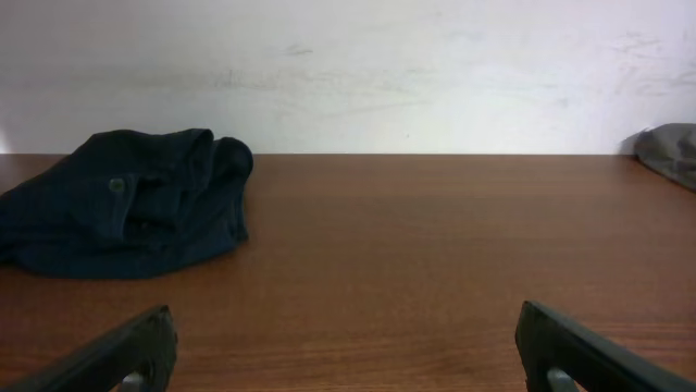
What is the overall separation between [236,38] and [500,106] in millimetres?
444

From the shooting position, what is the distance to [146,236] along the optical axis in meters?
0.356

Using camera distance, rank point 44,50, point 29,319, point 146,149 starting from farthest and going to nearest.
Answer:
point 44,50 → point 146,149 → point 29,319

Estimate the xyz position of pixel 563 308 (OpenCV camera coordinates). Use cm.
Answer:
(20.2, 10.5, 32.9)

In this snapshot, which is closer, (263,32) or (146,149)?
(146,149)

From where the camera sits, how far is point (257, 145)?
616mm

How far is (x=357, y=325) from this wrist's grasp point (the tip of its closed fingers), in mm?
226

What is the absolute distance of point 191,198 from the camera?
0.416 metres

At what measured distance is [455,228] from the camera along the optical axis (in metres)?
0.441

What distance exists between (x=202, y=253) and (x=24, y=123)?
0.479 m

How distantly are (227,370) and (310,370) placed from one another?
2.47 inches

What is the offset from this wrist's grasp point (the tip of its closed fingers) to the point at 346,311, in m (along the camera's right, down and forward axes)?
(-0.002, 0.070, 0.224)

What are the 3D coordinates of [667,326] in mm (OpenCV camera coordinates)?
(285, 116, 314)

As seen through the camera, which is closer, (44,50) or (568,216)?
(568,216)

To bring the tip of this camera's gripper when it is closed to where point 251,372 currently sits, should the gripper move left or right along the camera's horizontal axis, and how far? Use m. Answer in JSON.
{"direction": "left", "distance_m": 0.073}

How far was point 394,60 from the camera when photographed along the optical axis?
55.8cm

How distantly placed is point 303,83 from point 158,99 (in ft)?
0.779

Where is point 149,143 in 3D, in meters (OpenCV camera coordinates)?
(-0.273, -0.074, 0.480)

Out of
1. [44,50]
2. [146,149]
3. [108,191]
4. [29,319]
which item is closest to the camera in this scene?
[29,319]

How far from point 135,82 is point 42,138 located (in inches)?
7.91

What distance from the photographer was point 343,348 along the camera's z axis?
28.6cm

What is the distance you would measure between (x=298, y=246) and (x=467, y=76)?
397 millimetres

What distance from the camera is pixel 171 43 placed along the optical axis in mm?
526

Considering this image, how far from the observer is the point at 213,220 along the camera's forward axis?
40.8cm

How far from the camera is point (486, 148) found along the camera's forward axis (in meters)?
0.642

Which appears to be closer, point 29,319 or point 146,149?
point 29,319

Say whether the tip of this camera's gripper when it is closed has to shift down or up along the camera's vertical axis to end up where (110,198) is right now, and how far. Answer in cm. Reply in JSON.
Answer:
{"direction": "up", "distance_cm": 3.2}
